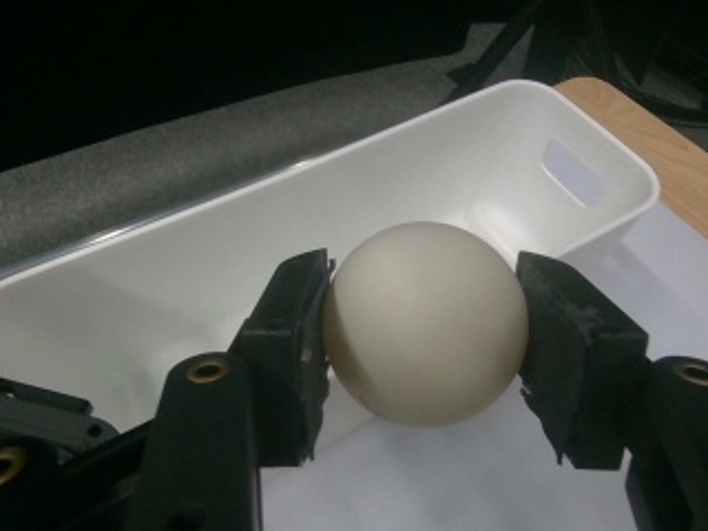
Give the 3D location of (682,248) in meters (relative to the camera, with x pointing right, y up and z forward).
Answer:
(0.211, 0.011, 0.299)

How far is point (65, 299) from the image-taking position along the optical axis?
0.203 metres

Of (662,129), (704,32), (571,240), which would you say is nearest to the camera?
(571,240)

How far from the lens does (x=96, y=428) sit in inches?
4.82

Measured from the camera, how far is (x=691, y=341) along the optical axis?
0.262m

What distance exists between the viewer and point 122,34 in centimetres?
101.5

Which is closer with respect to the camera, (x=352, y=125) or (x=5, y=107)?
(x=5, y=107)

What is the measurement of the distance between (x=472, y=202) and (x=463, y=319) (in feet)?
0.799

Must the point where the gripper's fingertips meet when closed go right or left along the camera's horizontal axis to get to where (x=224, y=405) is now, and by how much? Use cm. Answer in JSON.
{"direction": "left", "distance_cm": 3.0}

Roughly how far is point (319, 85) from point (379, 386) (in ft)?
4.831

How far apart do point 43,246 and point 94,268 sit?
116.5 centimetres

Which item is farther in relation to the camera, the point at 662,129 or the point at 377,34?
the point at 377,34

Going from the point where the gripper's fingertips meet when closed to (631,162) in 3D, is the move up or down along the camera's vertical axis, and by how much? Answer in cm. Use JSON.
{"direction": "up", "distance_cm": 5.3}

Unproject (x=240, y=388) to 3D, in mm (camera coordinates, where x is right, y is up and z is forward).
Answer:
(-15, -16, 65)

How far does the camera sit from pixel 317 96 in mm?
1418

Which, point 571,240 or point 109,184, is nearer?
point 571,240

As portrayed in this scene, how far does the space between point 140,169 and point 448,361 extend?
1.373 m

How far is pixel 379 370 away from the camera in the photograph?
82 millimetres

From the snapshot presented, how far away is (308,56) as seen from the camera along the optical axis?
3.994ft

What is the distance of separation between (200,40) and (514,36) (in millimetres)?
793

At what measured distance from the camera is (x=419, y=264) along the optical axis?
0.083m

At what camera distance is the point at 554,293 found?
81mm

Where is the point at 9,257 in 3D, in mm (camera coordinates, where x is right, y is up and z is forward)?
(-811, 18, 1163)

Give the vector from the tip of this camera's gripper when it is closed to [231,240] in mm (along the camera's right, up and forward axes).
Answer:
(-70, 18, 115)

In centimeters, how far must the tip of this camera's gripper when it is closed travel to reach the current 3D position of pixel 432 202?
18.9

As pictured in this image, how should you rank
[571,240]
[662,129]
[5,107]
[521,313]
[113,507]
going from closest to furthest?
[113,507]
[521,313]
[571,240]
[662,129]
[5,107]

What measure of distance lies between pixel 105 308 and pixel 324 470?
126 mm
